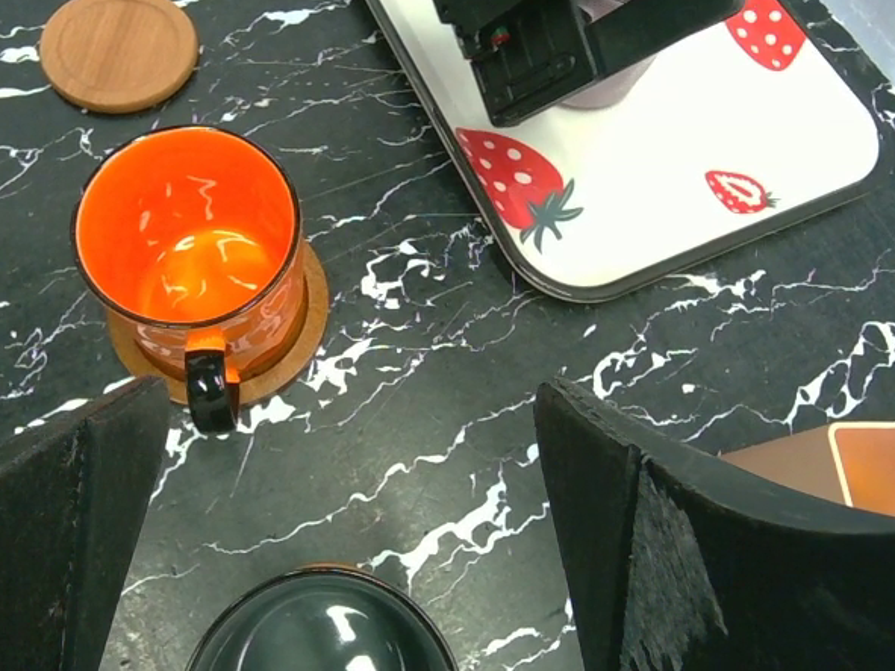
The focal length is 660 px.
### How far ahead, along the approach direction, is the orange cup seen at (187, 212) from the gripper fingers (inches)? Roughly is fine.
6 in.

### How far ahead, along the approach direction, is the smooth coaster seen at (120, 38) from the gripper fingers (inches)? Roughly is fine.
12 in.

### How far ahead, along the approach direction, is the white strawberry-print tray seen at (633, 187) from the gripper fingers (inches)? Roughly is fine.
9 in.

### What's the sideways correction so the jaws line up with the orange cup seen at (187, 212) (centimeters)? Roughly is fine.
Left 8 cm.

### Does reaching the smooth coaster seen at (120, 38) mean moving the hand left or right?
Left.

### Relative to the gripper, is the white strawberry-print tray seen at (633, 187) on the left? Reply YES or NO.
NO.

